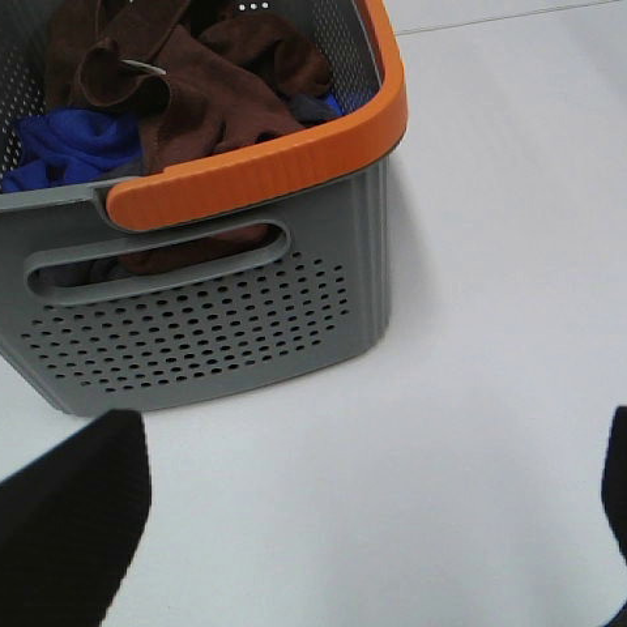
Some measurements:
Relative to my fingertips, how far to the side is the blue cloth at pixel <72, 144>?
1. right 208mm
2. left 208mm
2
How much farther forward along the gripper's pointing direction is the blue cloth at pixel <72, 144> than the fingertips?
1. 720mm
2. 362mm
2
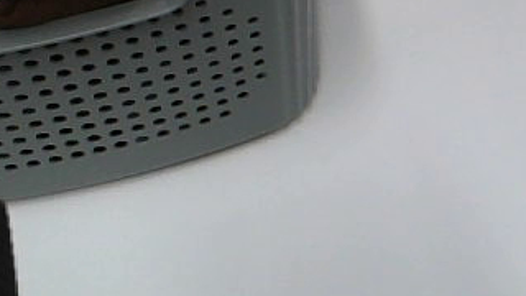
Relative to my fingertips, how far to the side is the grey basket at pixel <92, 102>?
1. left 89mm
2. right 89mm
1
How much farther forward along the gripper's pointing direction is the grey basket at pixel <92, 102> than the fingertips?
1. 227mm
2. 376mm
1
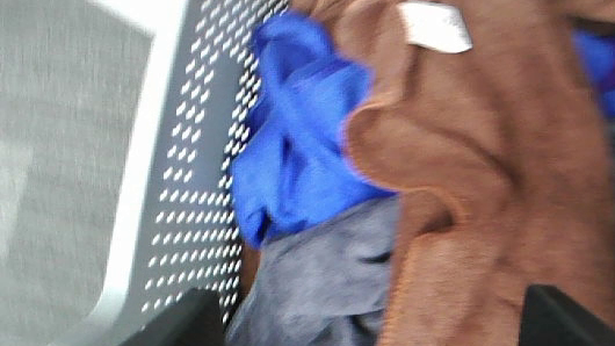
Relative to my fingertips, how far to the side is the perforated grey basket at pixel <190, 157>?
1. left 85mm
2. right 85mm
1
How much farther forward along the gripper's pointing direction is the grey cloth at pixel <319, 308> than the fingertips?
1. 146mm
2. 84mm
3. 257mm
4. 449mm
1
